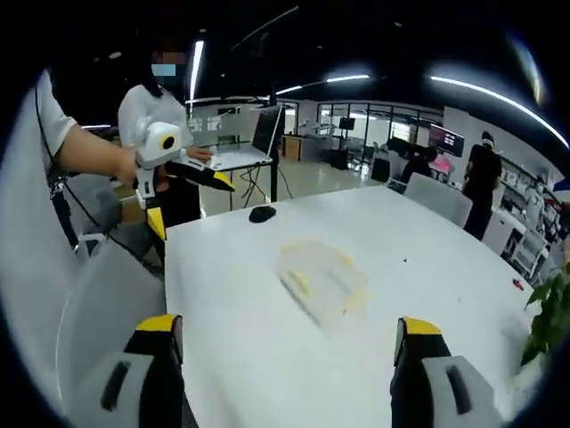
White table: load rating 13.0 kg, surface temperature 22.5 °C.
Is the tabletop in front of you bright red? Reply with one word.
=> No
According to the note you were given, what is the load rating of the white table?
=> 13.0 kg
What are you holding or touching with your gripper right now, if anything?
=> Your gripper is open and isn't holding anything.
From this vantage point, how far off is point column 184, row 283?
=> Roughly 36.6 cm.
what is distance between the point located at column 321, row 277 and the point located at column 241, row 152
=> Roughly 78.5 cm.
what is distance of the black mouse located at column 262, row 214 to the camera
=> Roughly 61.8 cm.
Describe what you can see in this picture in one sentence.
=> A white table in an office with a blurry, see-through object and a small black item on it, while a person at the left holds a white and yellow-tipped gripper and others are in the background.
